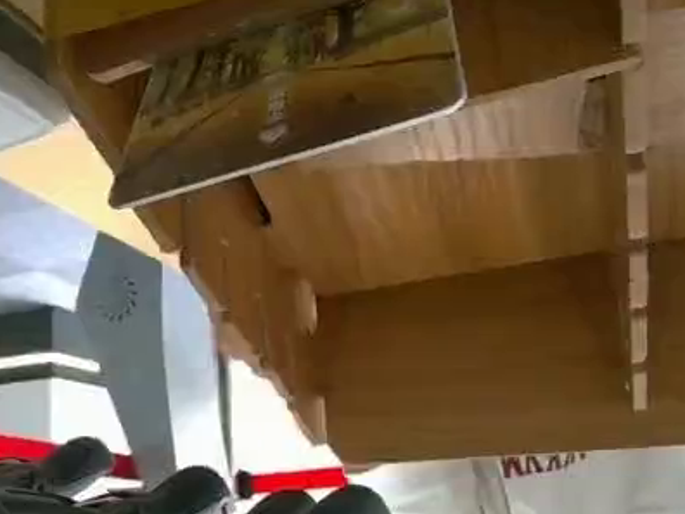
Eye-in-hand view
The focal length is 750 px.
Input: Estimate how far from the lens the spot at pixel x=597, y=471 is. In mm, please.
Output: ~787 millimeters
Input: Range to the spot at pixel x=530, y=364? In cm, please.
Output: ~25.0 centimeters
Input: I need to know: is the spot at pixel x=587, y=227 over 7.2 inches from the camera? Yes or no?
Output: yes
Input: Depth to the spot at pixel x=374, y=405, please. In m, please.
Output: ~0.258 meters
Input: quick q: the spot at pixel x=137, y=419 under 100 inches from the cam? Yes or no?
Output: yes
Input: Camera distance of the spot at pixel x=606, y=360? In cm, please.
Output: ~24.5 centimeters
